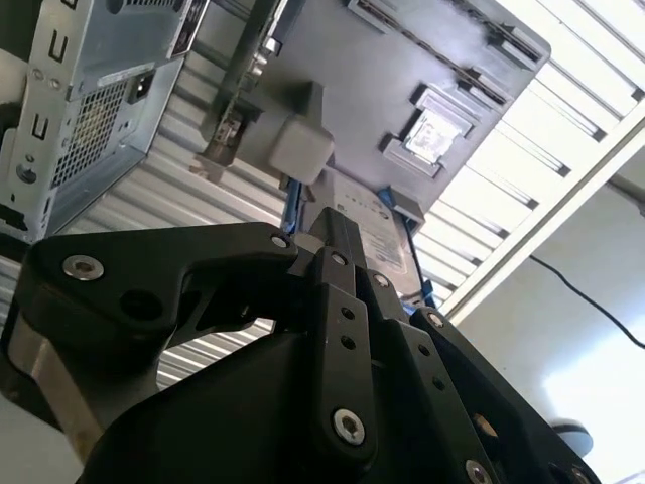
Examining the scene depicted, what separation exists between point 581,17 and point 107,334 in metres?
0.381

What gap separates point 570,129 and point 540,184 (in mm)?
53

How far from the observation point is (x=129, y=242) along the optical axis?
0.269 ft

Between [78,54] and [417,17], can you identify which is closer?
[78,54]

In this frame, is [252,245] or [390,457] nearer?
[390,457]

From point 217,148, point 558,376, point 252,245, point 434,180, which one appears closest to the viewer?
point 252,245

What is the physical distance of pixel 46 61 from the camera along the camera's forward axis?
0.161 m

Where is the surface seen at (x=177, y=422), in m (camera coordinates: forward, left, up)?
(0.057, 0.021, -0.026)

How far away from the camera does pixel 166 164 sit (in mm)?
363

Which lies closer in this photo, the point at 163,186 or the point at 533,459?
the point at 533,459

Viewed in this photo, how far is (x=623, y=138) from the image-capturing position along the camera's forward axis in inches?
13.93

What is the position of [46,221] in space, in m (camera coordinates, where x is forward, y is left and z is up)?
(0.211, 0.147, 0.011)

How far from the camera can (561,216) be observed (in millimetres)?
391

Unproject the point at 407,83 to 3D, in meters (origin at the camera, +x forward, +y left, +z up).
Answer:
(0.318, -0.069, 0.127)

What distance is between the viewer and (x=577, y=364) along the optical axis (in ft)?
4.396

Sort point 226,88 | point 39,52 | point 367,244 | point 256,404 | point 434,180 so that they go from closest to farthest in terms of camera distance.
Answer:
1. point 256,404
2. point 39,52
3. point 367,244
4. point 226,88
5. point 434,180

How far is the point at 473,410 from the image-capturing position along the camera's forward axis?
0.305ft

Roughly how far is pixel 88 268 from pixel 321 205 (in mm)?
221

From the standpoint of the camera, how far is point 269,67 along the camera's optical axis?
31.3 centimetres

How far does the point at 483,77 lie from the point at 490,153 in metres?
0.081

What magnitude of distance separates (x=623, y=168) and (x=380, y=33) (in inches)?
18.71

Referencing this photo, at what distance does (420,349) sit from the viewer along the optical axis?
0.303 ft
